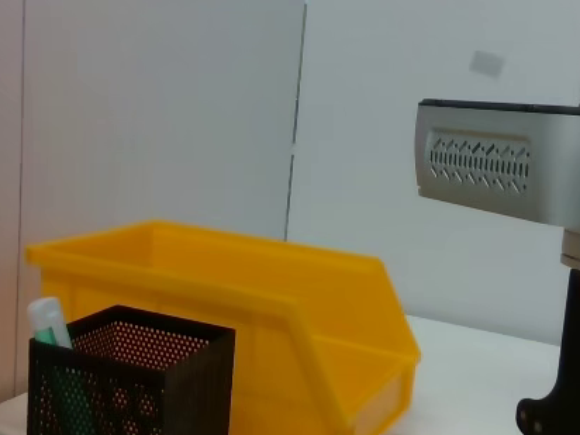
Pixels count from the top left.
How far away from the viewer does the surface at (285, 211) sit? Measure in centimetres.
95.1 cm
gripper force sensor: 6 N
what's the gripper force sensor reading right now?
it's reading 6 N.
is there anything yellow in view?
yes, there's a big yellow plastic container.
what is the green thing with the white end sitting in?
the black mesh holder
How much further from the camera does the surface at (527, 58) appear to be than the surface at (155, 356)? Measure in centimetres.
39.0 cm
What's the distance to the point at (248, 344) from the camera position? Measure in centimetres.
46.8 cm
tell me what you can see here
there's a large yellow open-front plastic bin on a white surface, with a small black mesh holder in front of it. a silvery gripper part with a slotted pattern comes in from the right. the background is plain pale panels with a dark seam between them.
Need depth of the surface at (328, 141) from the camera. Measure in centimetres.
92.4 cm
